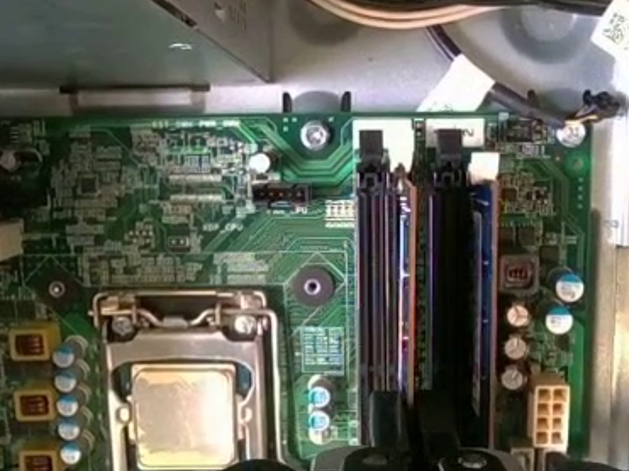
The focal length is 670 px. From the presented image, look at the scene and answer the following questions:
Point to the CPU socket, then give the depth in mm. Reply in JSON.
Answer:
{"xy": [190, 405], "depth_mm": 198}

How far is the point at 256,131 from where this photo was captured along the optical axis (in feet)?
0.626

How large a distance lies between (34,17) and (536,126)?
0.135 metres

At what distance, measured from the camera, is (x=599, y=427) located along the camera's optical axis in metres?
0.207

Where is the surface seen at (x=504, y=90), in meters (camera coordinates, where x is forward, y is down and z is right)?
(0.183, -0.040, 0.053)

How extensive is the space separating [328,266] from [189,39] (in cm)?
9.2

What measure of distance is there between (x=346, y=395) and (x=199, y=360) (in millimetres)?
44

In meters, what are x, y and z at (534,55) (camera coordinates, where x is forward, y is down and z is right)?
(0.191, -0.053, 0.064)

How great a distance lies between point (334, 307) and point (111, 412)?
2.84 inches

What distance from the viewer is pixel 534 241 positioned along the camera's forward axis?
0.616 feet

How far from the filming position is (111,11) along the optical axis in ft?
0.301

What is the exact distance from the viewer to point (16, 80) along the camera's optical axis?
18.7 cm

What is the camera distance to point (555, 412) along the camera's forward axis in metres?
0.185

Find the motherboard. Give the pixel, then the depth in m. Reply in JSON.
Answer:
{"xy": [156, 210], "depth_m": 0.195}

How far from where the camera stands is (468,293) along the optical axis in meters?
0.174

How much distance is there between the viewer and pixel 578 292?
0.183 meters

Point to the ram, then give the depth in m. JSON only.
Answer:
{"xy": [451, 312], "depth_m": 0.174}
